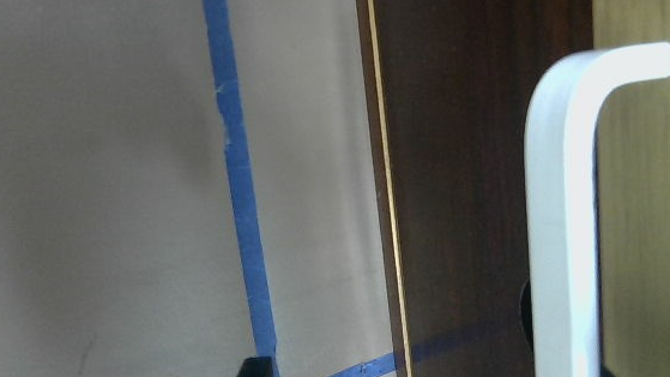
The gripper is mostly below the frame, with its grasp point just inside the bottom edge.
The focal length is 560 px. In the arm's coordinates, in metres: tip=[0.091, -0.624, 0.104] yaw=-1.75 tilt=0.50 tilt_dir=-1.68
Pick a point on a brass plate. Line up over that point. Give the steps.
Brass plate: at (657, 132)
Spot straight below the gripper: (290, 285)
Offset right in the picture ≈ 0.035 m
Offset up in the picture ≈ 0.068 m
Picture right, in the arm's axes = (cos(yaw), sin(yaw)) = (cos(-1.75), sin(-1.75)) = (-0.178, -0.984)
Picture up, in the arm's axes = (-sin(yaw), cos(yaw)) = (0.984, -0.178)
Move = offset right × picture right + offset up × picture up = 0.035 × (-0.178, -0.984) + 0.068 × (0.984, -0.178) = (0.061, -0.047) m
New position = tip + move = (0.091, -0.624) + (0.061, -0.047) = (0.152, -0.671) m
Length of the move = √(0.061² + (-0.047)²) = 0.077 m
Lined up already (within 0.02 m)? 0.077 ≥ 0.02, so no
